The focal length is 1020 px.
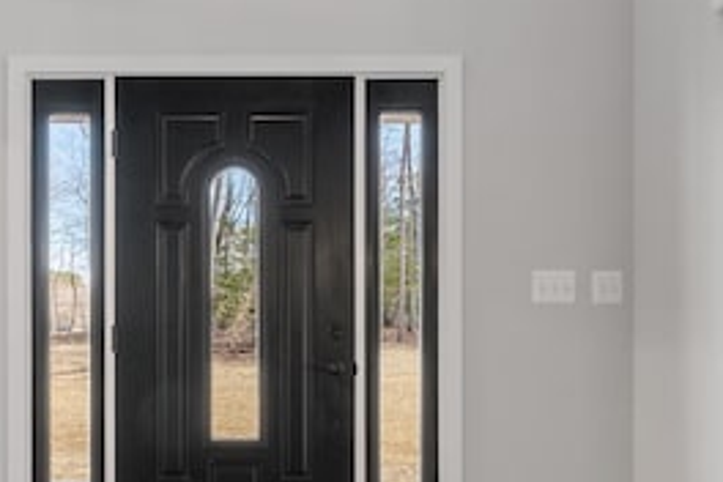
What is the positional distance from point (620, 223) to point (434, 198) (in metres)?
0.72

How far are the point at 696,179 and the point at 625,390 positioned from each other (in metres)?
0.92

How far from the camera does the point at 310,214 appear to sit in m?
4.02

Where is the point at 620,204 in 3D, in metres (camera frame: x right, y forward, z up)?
(0.98, 4.10, 0.13)

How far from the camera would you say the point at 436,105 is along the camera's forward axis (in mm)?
4108

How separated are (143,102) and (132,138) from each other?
146 mm

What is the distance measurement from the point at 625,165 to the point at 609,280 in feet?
1.48

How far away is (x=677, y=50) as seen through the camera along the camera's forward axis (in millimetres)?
3745

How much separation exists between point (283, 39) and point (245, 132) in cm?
38

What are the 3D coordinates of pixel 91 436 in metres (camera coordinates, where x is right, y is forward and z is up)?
(-1.06, 3.86, -0.77)

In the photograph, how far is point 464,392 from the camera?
396 cm

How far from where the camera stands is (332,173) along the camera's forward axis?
13.3 feet

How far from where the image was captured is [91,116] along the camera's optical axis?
398 centimetres

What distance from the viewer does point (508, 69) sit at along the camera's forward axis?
4103 millimetres

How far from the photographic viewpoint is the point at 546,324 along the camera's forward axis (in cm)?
402

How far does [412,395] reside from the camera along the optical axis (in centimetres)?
400

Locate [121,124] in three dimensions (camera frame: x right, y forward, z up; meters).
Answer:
(-0.94, 3.97, 0.45)

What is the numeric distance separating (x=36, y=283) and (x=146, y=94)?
2.81ft
